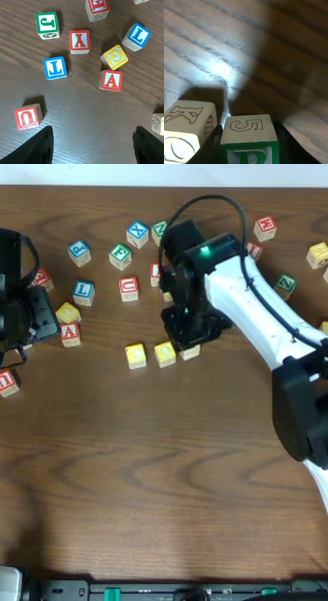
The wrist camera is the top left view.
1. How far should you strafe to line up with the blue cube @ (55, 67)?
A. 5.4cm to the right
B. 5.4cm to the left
B
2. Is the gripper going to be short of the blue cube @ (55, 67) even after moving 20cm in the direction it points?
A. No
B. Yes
A
